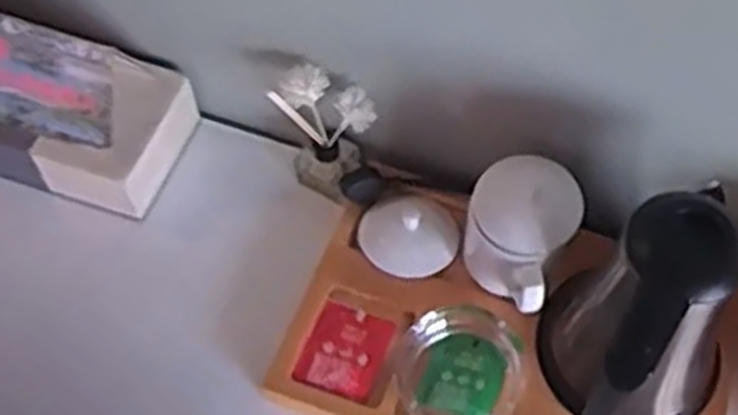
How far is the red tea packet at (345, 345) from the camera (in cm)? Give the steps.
Edges: (360, 309), (328, 393)
Physical span ≈ 7.5 cm
Apparent span = √((360 − 328)² + (393 − 309)²) = 90 px
Focal length ≈ 990 px
Depth = focal length × physical span / apparent span = 990 × 7.5 / 90 = 82.5 cm
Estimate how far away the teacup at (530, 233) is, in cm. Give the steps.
Edges: (548, 158), (486, 291)
Physical span ≈ 12.1 cm
Apparent span = √((548 − 486)² + (291 − 158)²) = 147 px
Depth = focal length × physical span / apparent span = 990 × 12.1 / 147 = 81.5 cm
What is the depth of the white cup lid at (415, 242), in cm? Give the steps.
Edges: (356, 237), (460, 237)
Physical span ≈ 9.2 cm
Apparent span = 460 − 356 = 104 px
Depth = focal length × physical span / apparent span = 990 × 9.2 / 104 = 87.6 cm
